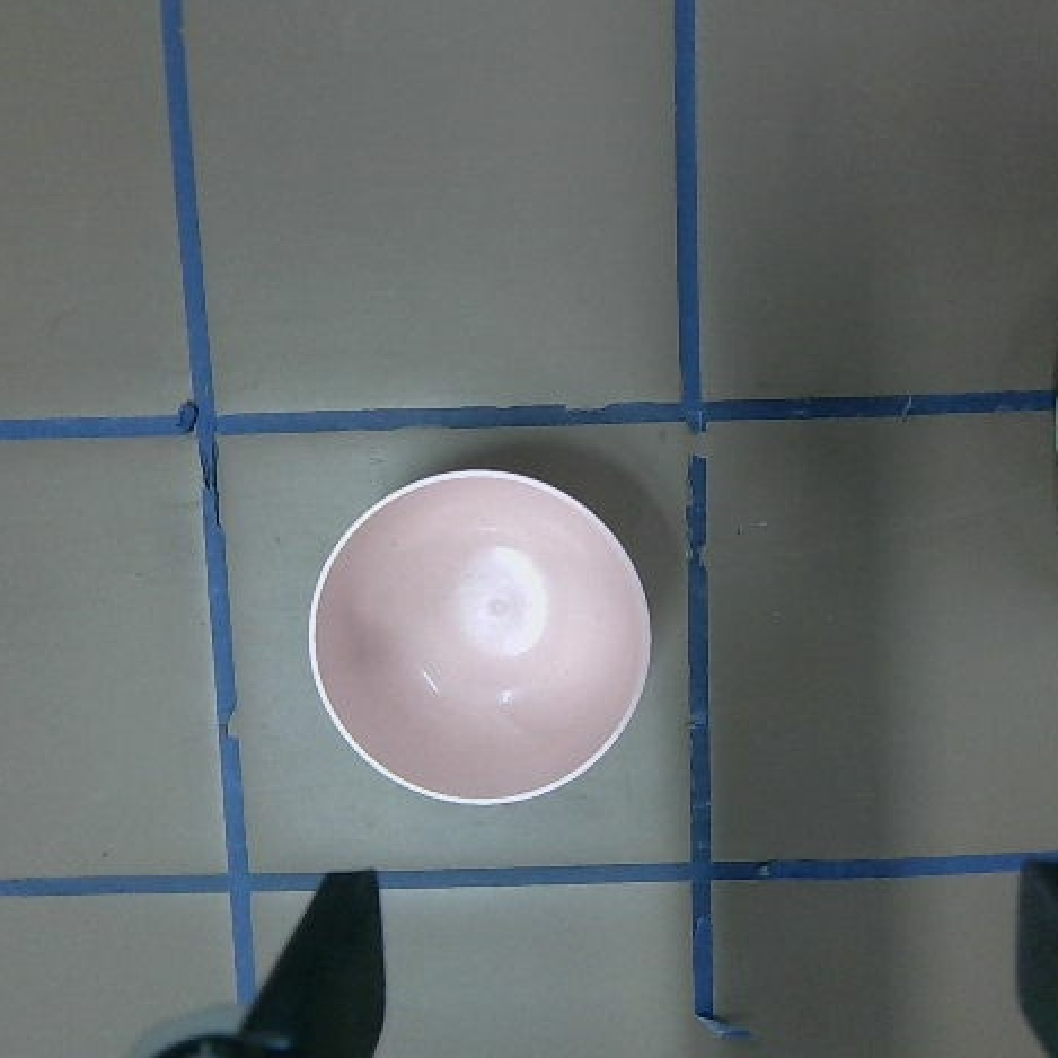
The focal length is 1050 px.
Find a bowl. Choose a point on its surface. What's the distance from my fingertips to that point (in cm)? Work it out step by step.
Where the fingertips would meet: pixel (691, 895), depth ≈ 16.0 cm
Bowl: pixel (481, 639), depth ≈ 52.1 cm
Ahead = object depth − fingertip depth = 52.1 − 16.0 = 36.1 cm
Right of the fingertips ≈ -7.7 cm
Down from the fingertips ≈ 0.2 cm
Total distance = √(ahead² + right² + down²) = √(36.1² + (-7.7)² + 0.2²) = 36.9 cm
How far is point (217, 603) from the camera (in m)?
0.525
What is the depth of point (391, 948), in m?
0.548
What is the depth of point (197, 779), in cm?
53.6
